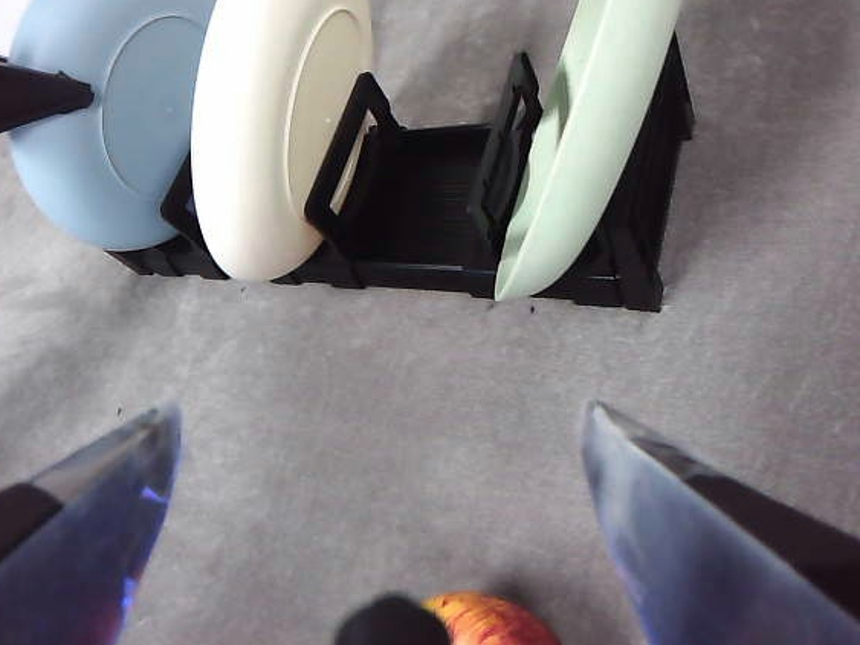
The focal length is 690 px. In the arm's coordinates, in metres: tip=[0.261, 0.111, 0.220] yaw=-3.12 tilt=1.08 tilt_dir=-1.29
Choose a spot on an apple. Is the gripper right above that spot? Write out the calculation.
Apple: at (494, 627)
Going straight down, the gripper lands at: (597, 632)
Offset right in the picture ≈ -0.025 m
Offset up in the picture ≈ -0.007 m
Picture right, in the arm's axes = (cos(yaw), sin(yaw)) = (cos(-3.12), sin(-3.12)) = (-1.000, -0.022)
Picture up, in the arm's axes = (-sin(yaw), cos(yaw)) = (0.022, -1.000)
Move = offset right × picture right + offset up × picture up = -0.025 × (-1.000, -0.022) + (-0.007) × (0.022, -1.000) = (0.025, 0.008) m
Goal = tip + move = (0.261, 0.111) + (0.025, 0.008) = (0.286, 0.119) m
Distance to move = √(0.025² + 0.008²) = 0.026 m
Lined up (within 0.02 m)? 0.026 ≥ 0.02, so no
